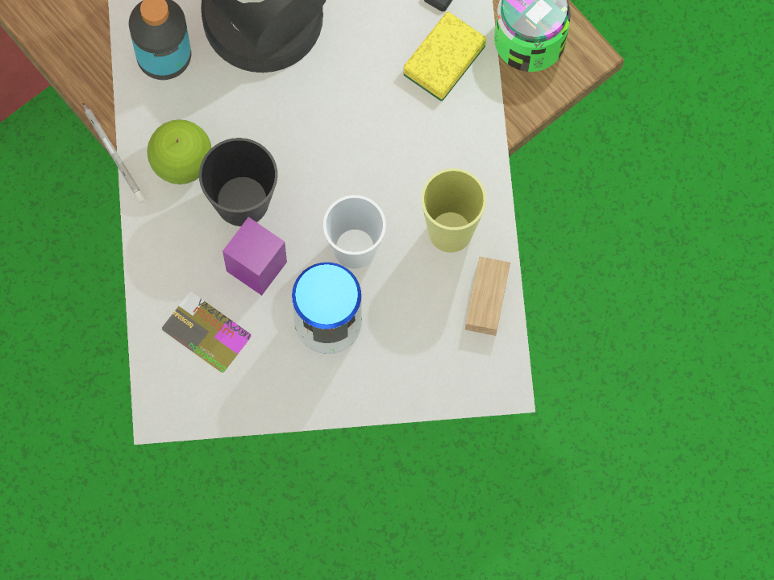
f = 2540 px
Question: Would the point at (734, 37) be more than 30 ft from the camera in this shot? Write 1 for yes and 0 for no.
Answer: 0

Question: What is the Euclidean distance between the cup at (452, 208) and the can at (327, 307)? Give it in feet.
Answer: 0.7 ft.

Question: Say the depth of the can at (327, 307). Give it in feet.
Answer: 8.8 ft.

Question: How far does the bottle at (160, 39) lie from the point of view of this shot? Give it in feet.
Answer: 9.1 ft.

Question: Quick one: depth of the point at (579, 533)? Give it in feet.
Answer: 12.1 ft.

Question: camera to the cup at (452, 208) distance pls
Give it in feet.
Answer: 9.3 ft.

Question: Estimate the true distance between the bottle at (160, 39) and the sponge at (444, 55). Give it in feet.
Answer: 1.1 ft.

